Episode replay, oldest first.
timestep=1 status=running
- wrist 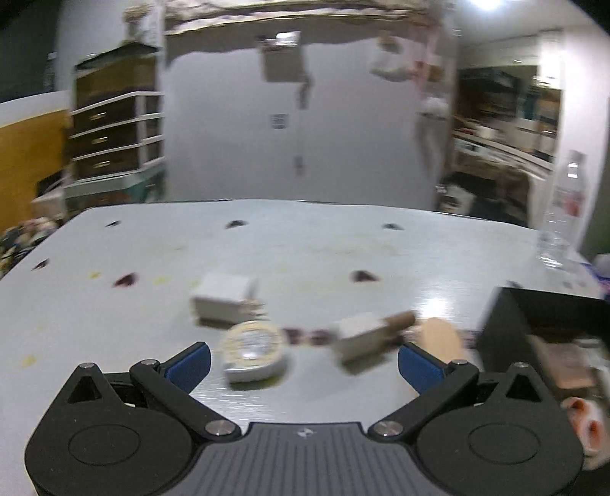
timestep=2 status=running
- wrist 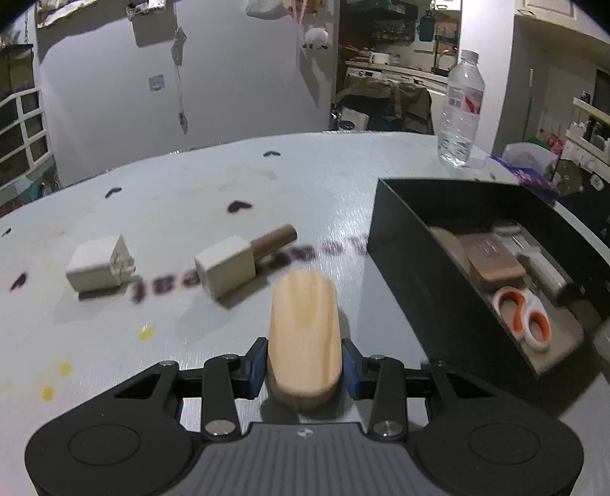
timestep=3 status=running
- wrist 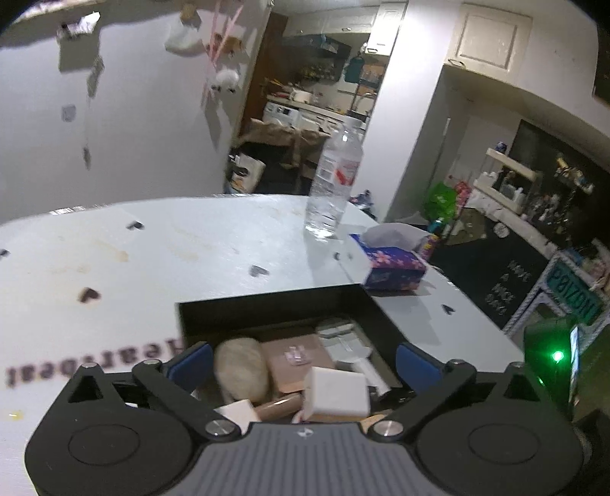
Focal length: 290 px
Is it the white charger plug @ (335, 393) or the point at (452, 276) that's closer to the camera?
the white charger plug @ (335, 393)

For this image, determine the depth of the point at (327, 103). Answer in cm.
251.8cm

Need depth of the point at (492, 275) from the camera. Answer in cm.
127.8cm

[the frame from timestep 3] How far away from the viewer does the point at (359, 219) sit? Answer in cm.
63.8cm

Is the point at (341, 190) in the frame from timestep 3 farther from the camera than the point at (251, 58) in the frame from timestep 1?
no

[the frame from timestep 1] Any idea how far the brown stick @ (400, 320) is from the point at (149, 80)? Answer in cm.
110.5cm

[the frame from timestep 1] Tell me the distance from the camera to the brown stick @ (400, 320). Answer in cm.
23.1cm

